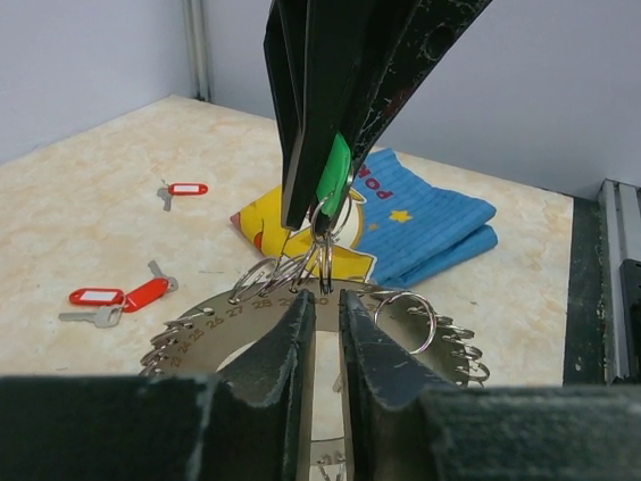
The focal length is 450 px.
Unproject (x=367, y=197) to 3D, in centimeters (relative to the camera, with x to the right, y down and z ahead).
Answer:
(5.6, -5.1, 53.0)

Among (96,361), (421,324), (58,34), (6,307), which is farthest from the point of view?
(58,34)

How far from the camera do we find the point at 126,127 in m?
0.707

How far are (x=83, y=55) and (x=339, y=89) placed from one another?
67.0 cm

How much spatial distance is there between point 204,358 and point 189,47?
0.793m

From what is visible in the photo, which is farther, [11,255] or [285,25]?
[11,255]

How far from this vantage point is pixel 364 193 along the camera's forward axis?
21.05 inches

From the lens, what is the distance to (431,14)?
0.383 ft

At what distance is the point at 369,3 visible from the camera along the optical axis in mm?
114

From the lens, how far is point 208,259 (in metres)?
0.461

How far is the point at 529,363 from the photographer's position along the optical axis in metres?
0.376

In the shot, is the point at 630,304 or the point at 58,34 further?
the point at 58,34

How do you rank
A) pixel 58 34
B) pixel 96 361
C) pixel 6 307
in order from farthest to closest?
pixel 58 34, pixel 6 307, pixel 96 361

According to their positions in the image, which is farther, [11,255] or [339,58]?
[11,255]

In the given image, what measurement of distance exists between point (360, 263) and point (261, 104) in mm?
530

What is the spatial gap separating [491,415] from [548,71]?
0.700 meters

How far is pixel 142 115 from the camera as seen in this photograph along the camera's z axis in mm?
748

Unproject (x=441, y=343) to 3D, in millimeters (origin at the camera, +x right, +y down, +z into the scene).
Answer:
(47, 40, 171)

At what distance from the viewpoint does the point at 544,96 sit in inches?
24.75

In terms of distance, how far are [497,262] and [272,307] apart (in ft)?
1.248

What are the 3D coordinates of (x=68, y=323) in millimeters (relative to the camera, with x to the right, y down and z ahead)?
(-217, 72, 382)

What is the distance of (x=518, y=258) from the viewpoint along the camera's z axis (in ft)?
1.609

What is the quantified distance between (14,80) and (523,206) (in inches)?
27.09
